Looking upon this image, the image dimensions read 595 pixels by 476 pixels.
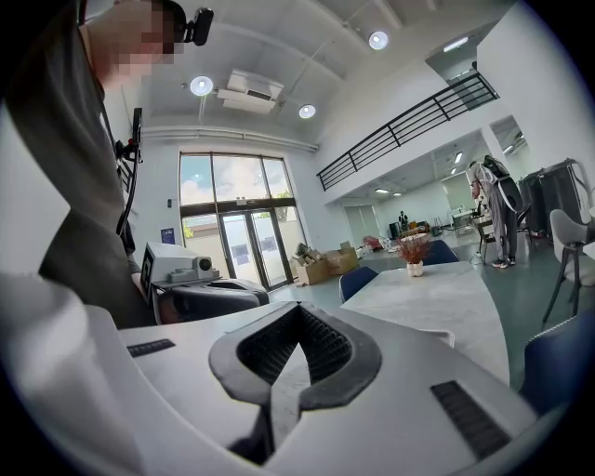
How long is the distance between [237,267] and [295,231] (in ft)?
6.948

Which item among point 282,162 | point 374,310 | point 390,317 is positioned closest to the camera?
point 390,317

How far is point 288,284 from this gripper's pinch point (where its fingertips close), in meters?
4.247

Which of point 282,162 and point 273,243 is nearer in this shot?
point 273,243

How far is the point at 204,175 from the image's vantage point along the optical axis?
10.845 feet

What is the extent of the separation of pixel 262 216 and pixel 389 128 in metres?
4.377

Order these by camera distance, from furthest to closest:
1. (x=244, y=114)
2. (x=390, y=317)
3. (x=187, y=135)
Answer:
(x=244, y=114), (x=187, y=135), (x=390, y=317)

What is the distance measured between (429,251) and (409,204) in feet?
20.641

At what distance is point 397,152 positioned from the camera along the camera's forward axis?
292.4cm

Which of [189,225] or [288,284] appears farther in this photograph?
[288,284]

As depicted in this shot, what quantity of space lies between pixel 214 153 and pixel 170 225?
8.178 ft

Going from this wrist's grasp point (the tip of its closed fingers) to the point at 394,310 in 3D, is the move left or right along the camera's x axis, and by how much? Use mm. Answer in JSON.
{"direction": "right", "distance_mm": 402}

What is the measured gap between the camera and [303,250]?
12.575ft

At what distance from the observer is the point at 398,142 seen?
2828 mm

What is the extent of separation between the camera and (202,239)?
3062mm

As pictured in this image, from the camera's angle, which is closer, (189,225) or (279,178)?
(189,225)

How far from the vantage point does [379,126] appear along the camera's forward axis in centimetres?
305.7

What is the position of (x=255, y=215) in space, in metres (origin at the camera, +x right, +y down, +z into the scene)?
(-1.304, -0.547, 3.978)

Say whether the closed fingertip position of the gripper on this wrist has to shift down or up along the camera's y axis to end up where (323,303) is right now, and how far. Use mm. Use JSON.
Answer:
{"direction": "down", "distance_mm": 1156}

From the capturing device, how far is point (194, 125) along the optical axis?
2.650 meters

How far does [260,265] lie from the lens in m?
3.763

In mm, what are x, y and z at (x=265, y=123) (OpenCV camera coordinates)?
(-1176, -3780, 4004)

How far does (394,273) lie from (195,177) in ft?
15.009

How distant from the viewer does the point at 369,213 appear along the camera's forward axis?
647.9 centimetres

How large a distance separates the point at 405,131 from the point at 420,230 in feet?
13.701

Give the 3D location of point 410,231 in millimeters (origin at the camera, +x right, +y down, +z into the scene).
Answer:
(4709, -83, 5103)

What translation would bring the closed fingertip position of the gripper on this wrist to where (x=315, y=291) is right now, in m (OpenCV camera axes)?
(0.355, 1.223, 2.869)
